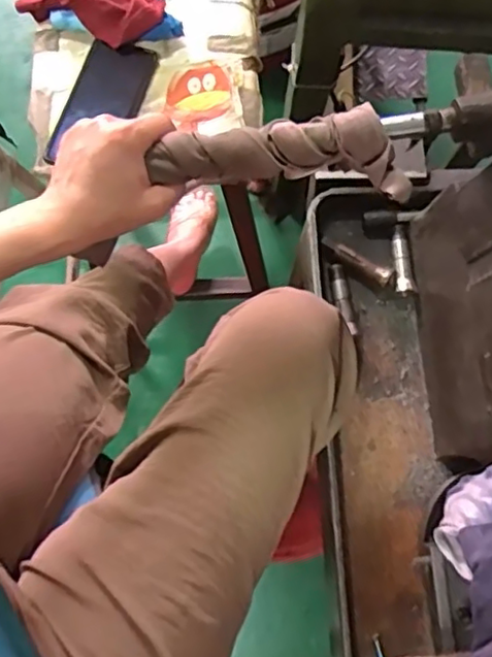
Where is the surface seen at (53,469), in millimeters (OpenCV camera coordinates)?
(-153, 110, 527)

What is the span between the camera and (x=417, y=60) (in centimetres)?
135.6

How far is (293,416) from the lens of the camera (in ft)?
1.53

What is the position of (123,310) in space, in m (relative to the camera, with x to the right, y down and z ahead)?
(-0.131, -0.020, 0.687)

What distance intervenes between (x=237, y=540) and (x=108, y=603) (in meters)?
0.09

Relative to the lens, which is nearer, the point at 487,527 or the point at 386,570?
the point at 487,527

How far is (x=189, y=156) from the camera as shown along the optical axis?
16.68 inches

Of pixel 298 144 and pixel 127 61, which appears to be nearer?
pixel 298 144

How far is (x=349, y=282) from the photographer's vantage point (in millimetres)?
637

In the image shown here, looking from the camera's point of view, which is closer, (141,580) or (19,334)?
(141,580)

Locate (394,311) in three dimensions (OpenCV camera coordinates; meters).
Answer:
(0.148, -0.017, 0.637)

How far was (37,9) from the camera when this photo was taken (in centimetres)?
70.1

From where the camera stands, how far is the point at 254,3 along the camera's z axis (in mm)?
741

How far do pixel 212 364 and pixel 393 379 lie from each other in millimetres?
216

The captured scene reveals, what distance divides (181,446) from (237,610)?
0.372 ft

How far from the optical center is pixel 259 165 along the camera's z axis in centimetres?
42.6

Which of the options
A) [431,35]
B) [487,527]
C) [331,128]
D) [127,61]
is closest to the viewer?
[487,527]

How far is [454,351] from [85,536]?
0.33 metres

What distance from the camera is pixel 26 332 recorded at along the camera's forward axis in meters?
0.59

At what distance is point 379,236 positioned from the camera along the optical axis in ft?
2.15

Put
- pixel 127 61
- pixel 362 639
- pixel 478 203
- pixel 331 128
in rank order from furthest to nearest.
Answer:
1. pixel 127 61
2. pixel 362 639
3. pixel 478 203
4. pixel 331 128

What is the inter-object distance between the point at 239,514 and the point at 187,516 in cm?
3.5

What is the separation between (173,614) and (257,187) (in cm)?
109.2
